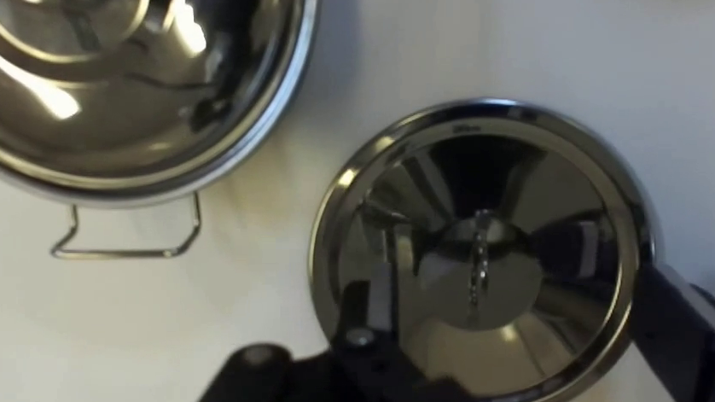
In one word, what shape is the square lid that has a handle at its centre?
Round
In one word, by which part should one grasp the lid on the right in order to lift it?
Handle
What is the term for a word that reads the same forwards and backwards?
A palindrome
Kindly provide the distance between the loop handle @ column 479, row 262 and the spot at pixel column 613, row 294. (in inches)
1.6 inches
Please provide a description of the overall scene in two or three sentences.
Two round, shiny metal items of cookware are seen from above on a pale surface. The one at the upper left is partly out of view and has a wire handle at its side, while the other has a handle at the centre of its lid. Dark parts, apparently belonging to the gripper, appear along the lower and right edges.
